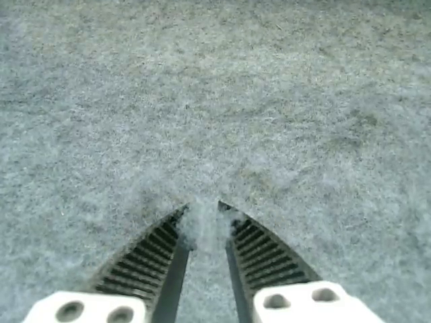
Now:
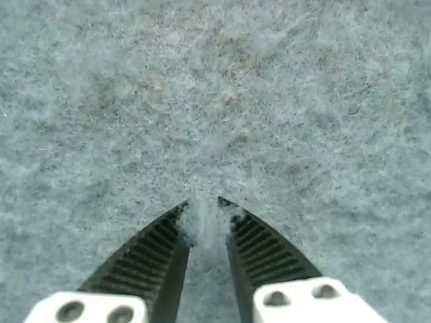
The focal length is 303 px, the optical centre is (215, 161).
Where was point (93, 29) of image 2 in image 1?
[147, 154]
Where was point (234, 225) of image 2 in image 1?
on the gripper
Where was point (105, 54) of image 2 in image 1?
[153, 174]
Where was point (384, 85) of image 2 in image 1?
[379, 222]
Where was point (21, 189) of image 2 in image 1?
[61, 282]
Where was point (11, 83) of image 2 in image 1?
[73, 189]
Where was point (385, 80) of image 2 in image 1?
[379, 218]
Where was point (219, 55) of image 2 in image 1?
[244, 183]
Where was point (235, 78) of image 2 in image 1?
[255, 203]
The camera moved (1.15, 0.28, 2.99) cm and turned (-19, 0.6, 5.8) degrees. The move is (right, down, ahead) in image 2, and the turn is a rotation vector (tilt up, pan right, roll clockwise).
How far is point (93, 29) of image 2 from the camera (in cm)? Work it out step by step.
In image 1: (147, 154)
Lens distortion: small
Without the rotation = (147, 154) rotated by (19, -0.6, -5.8) degrees = (134, 57)
Shift in x = 134 - 93 = 41 px
Pixels from centre = 134 - 215 = -81 px
Depth = (focal length * move right - pixels from centre * move ahead) / shift = (303 * 1.15 - (-81) * 2.99) / 41 = (348.45 - (-242.19)) / 41 = 590.64 / 41 = 14.4 cm
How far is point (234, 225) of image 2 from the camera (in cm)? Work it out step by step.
In image 1: it moves with the camera, so can't triangulate
Depth by eye: about 11.6 cm
